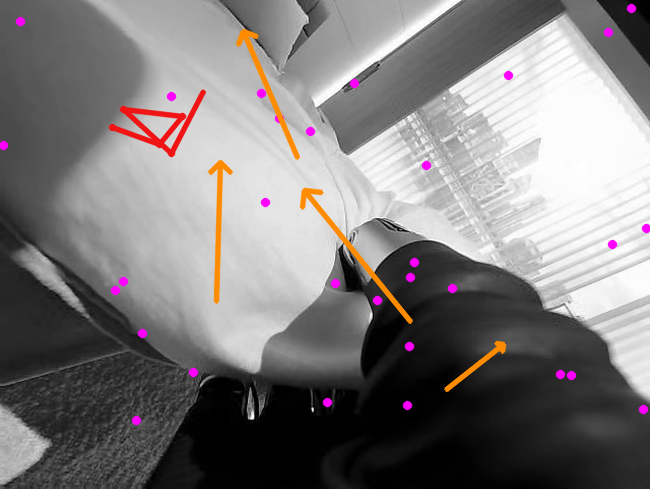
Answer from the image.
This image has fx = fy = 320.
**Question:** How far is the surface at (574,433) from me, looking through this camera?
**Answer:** 4.7 cm

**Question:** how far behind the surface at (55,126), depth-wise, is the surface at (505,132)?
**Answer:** 110.7 cm

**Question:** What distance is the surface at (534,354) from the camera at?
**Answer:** 6.2 cm

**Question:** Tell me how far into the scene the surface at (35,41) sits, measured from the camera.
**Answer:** 9.5 cm

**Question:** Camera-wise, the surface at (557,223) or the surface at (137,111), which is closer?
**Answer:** The surface at (137,111)

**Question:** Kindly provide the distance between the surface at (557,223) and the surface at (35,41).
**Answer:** 132.3 cm

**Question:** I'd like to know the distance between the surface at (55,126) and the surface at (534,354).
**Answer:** 13.1 cm

